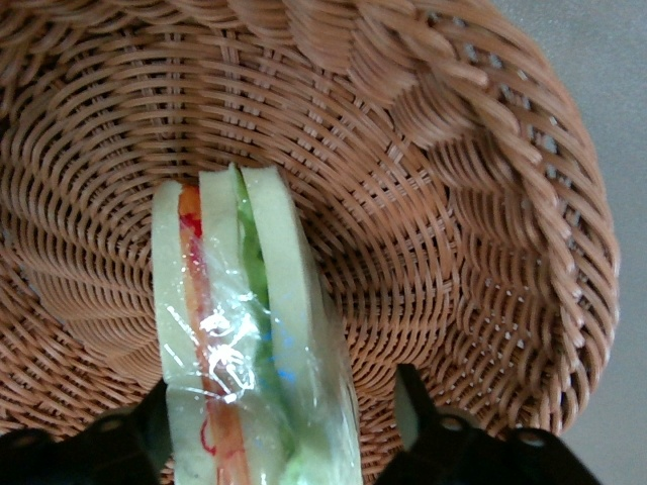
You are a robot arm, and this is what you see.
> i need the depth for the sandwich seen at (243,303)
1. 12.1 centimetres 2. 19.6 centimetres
1
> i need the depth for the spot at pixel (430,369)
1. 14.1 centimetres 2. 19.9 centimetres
2
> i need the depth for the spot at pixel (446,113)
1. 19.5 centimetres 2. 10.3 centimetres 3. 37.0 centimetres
2
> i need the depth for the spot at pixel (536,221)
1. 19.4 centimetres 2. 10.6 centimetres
2
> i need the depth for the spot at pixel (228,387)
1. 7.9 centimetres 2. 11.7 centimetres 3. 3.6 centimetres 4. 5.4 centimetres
2
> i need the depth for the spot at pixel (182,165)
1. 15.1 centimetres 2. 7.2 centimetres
1
